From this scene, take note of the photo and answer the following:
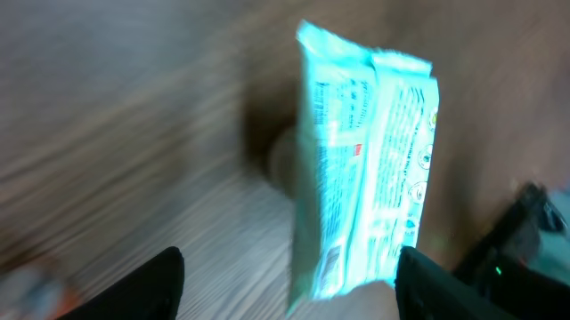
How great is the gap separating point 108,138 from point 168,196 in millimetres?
52

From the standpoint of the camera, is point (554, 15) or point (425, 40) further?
point (554, 15)

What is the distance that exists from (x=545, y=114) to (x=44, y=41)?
0.551 meters

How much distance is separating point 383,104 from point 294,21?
0.408ft

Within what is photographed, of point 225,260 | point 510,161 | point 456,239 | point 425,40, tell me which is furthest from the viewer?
point 510,161

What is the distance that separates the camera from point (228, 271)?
226 millimetres

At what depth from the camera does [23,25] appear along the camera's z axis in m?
0.150

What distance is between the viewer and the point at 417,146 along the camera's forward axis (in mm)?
136

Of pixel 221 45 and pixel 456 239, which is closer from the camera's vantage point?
pixel 221 45

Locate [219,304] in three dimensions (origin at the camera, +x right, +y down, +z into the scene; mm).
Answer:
(-53, 114, 228)

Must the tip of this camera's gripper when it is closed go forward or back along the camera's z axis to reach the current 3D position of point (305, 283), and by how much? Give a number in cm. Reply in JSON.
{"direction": "forward", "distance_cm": 4.4}

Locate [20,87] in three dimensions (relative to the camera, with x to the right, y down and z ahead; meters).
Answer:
(-0.142, -0.039, 0.153)

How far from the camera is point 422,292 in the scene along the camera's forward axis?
71 millimetres

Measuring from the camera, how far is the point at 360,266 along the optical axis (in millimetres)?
138

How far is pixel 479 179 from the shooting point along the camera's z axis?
1.167ft

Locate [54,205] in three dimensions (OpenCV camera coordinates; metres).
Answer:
(-0.137, 0.027, 0.169)

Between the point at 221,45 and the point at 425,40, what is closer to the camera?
the point at 221,45

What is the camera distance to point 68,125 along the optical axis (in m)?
0.165

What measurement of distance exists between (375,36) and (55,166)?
25.3cm

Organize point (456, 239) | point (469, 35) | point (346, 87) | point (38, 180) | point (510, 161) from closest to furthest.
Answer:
point (346, 87) < point (38, 180) < point (469, 35) < point (456, 239) < point (510, 161)

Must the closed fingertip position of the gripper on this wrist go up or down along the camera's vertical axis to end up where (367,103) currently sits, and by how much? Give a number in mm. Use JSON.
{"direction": "up", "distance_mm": 58}

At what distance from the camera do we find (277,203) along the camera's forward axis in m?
0.235

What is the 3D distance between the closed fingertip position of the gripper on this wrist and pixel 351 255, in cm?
5.1

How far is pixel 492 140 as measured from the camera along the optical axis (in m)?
0.354

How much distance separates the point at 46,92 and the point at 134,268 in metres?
0.121

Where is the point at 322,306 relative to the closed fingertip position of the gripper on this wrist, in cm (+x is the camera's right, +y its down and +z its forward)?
(3.6, 10.5, 17.9)
